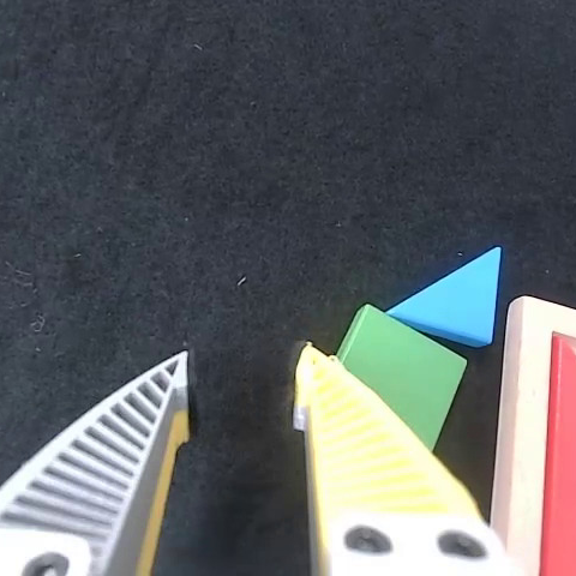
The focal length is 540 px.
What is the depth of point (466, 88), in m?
0.208
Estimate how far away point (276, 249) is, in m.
0.178
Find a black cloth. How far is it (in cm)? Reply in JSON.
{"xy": [101, 186], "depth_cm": 17.8}
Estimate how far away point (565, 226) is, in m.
0.194
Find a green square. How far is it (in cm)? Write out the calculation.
Pixel: (413, 372)
Edge pixels: (342, 342), (450, 405)
Span in the image = √((450 - 342)² + (405 - 342)²) = 125 px
Real span ≈ 3.5 cm
Distance from the camera = focal length × real span / span in the image = 540 × 3.5 / 125 = 15.1 cm
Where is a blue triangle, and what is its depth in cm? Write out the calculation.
Pixel: (454, 309)
Edge pixels: (443, 279), (482, 346)
Span in the image = √((482 - 443)² + (346 - 279)²) = 78 px
Real span ≈ 2.4 cm
Distance from the camera = focal length × real span / span in the image = 540 × 2.4 / 78 = 16.6 cm
